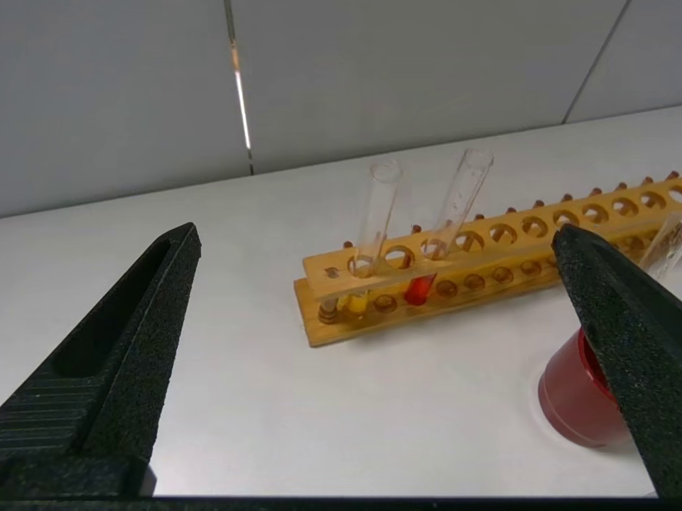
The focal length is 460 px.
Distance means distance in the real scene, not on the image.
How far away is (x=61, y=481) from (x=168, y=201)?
0.46 metres

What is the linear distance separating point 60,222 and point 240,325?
9.04 inches

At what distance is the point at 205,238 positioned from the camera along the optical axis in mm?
460

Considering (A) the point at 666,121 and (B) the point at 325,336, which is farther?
(A) the point at 666,121

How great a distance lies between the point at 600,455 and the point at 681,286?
0.21 m

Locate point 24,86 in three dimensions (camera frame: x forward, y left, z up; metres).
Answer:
(0.375, 0.263, 0.140)

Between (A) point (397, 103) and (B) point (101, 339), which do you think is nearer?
(B) point (101, 339)

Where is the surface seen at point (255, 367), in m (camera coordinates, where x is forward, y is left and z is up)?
(0.383, 0.072, -0.094)

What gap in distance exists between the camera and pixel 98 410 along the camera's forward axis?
0.07 meters

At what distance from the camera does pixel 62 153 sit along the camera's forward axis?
0.43 meters

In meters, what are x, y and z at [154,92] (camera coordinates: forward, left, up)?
(0.414, 0.170, 0.149)

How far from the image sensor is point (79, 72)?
38.0cm

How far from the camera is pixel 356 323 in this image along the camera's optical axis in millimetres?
396

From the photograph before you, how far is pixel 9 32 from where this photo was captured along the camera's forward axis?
341mm

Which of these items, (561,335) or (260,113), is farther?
(260,113)

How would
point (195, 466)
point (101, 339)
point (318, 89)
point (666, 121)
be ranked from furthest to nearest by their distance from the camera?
1. point (666, 121)
2. point (318, 89)
3. point (195, 466)
4. point (101, 339)

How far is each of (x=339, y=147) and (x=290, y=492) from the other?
0.36 meters

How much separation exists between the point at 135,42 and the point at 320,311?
0.27m

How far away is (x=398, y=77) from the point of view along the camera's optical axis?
47.6 cm

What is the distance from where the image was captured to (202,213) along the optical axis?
0.48 meters

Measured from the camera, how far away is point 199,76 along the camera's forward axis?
416 millimetres

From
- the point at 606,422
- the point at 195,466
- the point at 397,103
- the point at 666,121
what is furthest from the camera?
the point at 666,121

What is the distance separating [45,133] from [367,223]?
1.063 feet
